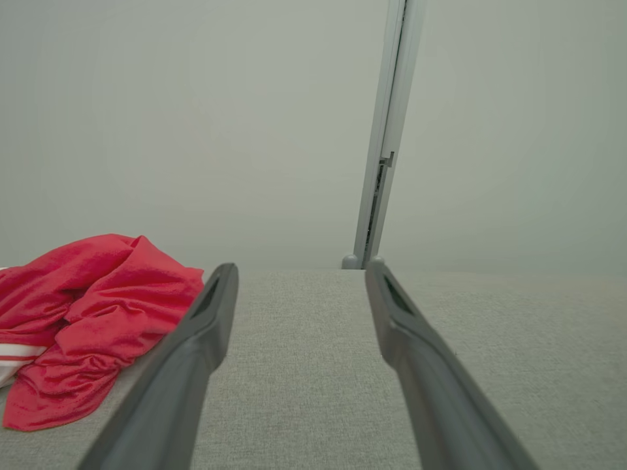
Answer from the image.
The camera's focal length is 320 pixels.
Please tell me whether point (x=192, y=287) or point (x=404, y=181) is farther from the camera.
point (x=404, y=181)
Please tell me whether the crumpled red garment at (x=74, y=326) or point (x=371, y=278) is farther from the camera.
the crumpled red garment at (x=74, y=326)
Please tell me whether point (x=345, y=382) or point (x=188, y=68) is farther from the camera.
point (x=188, y=68)
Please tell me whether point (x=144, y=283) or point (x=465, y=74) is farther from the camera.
point (x=465, y=74)
